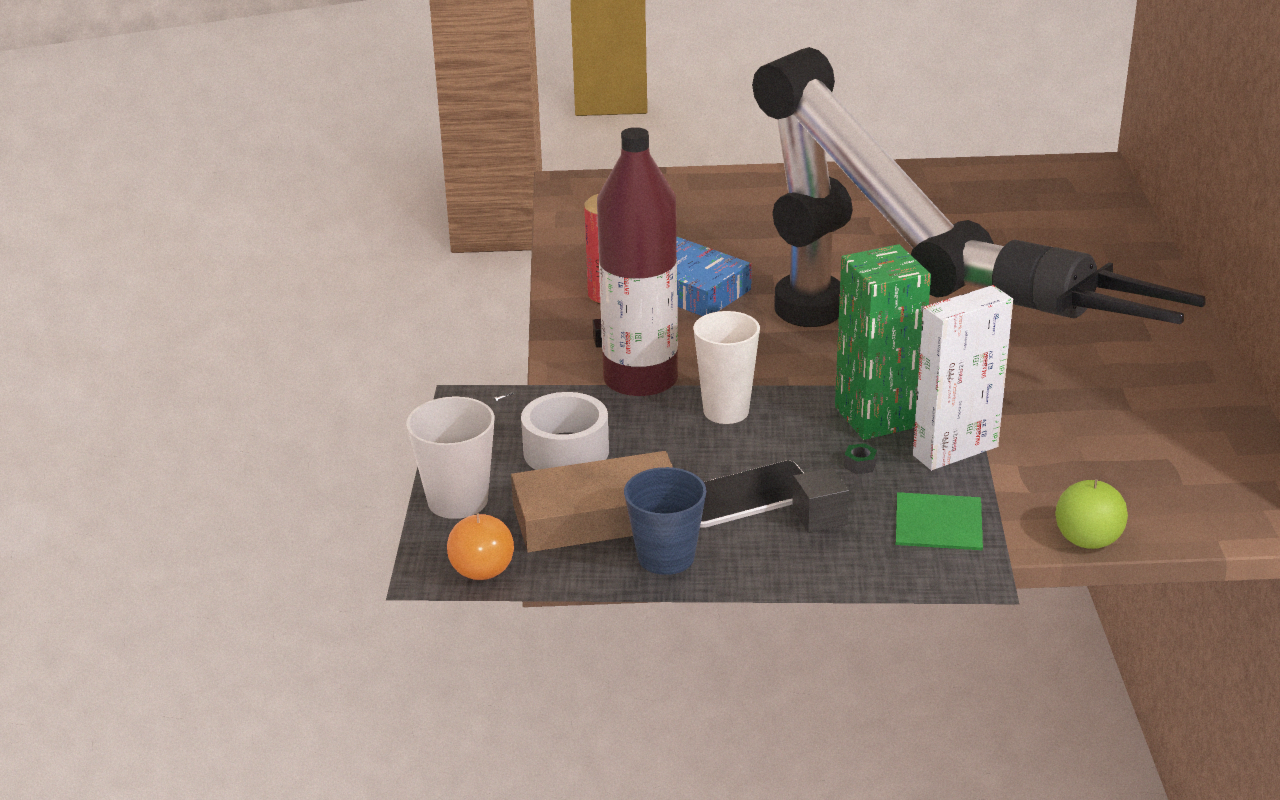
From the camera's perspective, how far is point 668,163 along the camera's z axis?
4268mm

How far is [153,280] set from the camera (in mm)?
3848

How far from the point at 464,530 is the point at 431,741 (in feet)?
3.016

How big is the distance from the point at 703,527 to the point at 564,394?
0.804 feet

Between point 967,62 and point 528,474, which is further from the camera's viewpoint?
point 967,62

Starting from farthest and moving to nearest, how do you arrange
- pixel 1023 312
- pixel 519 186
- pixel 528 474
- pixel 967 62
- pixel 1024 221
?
pixel 967 62, pixel 519 186, pixel 1024 221, pixel 1023 312, pixel 528 474

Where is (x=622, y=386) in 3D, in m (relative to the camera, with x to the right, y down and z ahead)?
(-0.020, -0.016, 2.146)

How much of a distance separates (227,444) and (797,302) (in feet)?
4.710

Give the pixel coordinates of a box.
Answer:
(880, 339)

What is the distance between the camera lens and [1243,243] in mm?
2169

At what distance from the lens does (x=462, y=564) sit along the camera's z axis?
1.834 meters

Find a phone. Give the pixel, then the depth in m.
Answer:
(749, 493), 1.966 m

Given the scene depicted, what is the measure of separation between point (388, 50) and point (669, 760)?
2.755 m

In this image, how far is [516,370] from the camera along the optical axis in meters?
3.521

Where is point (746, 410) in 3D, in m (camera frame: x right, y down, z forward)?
(0.120, 0.012, 2.098)

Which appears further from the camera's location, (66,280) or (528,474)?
(66,280)

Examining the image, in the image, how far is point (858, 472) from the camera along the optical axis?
78.92 inches

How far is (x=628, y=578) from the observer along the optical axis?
1862 millimetres

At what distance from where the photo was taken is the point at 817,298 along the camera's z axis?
225.9 centimetres
